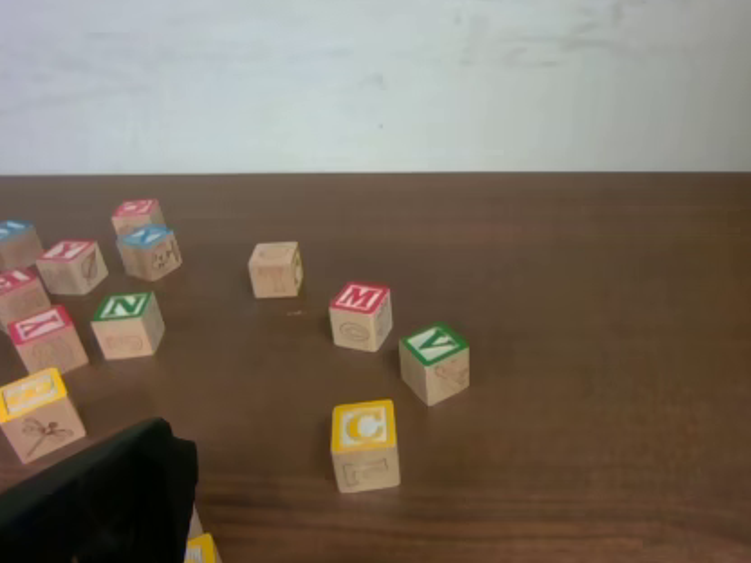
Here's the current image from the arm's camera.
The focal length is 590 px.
<question>Mirror this picture across its vertical midline: is the wooden cube at (38, 419) now right or left of centre?</question>
<answer>Right</answer>
<question>To drag a cursor across this photo from the block at (367, 468) to the wooden cube at (38, 419), which way would you move the mouse, right or left?</question>
<answer>Left</answer>
